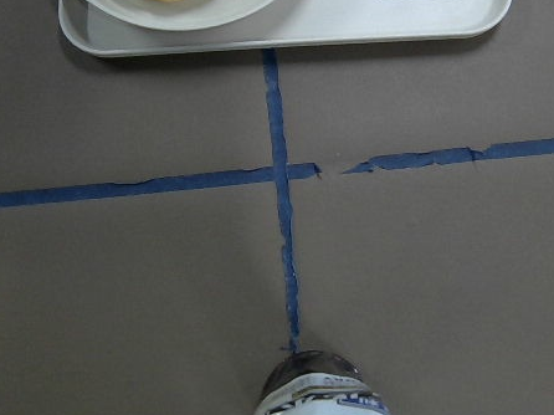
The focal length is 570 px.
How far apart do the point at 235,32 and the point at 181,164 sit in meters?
0.098

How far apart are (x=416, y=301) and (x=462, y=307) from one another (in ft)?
0.093

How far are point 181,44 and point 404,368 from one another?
0.256 m

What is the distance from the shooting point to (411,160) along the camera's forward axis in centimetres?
37.5

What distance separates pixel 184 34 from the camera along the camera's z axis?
0.388 meters

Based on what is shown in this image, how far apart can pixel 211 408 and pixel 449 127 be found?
0.768 ft

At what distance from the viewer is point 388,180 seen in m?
0.373

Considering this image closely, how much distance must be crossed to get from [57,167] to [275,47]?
6.57 inches

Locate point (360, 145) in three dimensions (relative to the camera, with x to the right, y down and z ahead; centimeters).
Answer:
(5.6, -4.1, 37.8)

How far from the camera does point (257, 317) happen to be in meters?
0.364

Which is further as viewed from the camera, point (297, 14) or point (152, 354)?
point (297, 14)

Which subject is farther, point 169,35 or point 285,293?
point 169,35

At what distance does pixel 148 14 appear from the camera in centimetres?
38.8

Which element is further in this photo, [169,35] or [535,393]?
[169,35]

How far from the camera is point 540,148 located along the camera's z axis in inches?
14.63

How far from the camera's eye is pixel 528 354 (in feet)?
1.157

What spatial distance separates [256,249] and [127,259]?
0.275 ft

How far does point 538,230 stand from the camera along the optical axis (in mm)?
363

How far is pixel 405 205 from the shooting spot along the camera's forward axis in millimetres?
370

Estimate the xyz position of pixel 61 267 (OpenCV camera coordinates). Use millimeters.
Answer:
(-139, 39, 376)

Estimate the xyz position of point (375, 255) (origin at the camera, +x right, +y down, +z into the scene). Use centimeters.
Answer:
(6.3, 3.0, 36.6)
